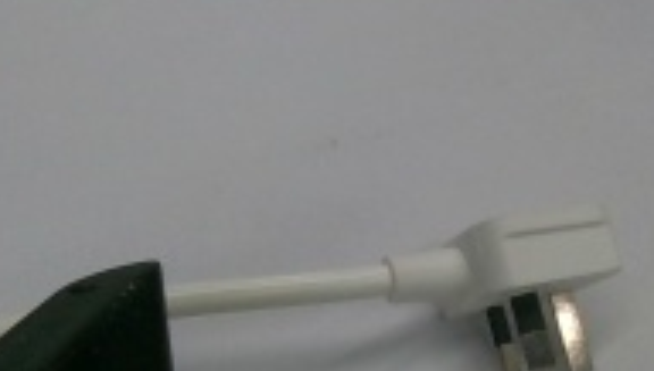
Operator: How far off is pixel column 260, row 199 from the white plug located at column 533, row 256?
Robot: Estimated: 0.085m.
Operator: How far off is the white plug located at column 533, row 256 from whoever took this picture?
Robot: I'd estimate 0.153m.
Operator: How far does the camera sit from pixel column 454, row 188?
Robot: The depth is 0.218m.
Operator: depth of pixel column 212, row 236
Robot: Estimated at 0.199m.
Operator: Pixel column 260, row 199 or pixel column 59, row 86, farther from camera?
Robot: Pixel column 59, row 86.
Operator: Which one's nearer, pixel column 533, row 66 or pixel column 529, row 267?
Robot: That's pixel column 529, row 267.
